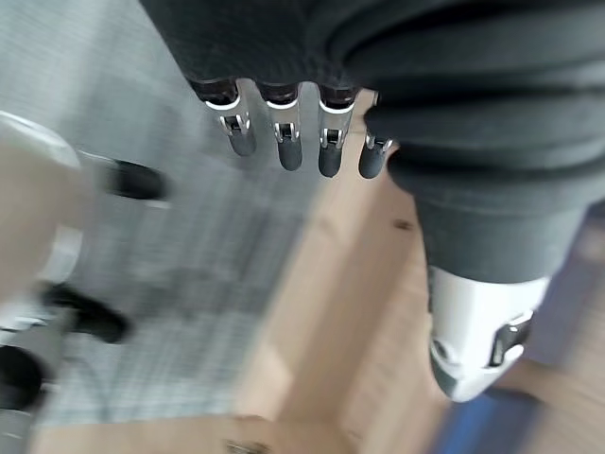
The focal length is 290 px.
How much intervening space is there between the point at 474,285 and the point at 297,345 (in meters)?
0.752

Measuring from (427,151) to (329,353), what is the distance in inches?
31.96

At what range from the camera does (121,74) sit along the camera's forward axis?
52.6cm

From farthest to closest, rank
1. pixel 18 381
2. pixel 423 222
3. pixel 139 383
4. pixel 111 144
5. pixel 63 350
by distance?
1. pixel 139 383
2. pixel 111 144
3. pixel 63 350
4. pixel 18 381
5. pixel 423 222

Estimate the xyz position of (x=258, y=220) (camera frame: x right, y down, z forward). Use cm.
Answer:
(-12.1, -5.5, 70.2)

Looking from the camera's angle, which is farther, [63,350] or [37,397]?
[63,350]

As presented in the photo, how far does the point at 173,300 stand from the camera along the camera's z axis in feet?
2.191

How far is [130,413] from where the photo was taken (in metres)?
0.695

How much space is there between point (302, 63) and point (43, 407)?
51.9 centimetres

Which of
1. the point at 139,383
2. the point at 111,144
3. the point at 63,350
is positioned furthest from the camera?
the point at 139,383

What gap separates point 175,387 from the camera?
72.5cm

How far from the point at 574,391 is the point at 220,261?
2.234 ft

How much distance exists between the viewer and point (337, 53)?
0.059m

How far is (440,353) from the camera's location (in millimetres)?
78

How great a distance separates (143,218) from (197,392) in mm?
458

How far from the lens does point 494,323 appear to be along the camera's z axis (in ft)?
0.212

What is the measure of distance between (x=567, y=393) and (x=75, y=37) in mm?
974

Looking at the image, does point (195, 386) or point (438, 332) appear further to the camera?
point (195, 386)

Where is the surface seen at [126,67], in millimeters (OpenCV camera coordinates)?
(-326, -314, 526)

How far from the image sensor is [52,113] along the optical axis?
0.503 metres

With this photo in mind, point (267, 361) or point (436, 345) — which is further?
point (267, 361)

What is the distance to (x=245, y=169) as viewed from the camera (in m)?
0.658

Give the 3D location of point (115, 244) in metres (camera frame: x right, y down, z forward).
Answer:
(-0.387, 0.001, 0.592)
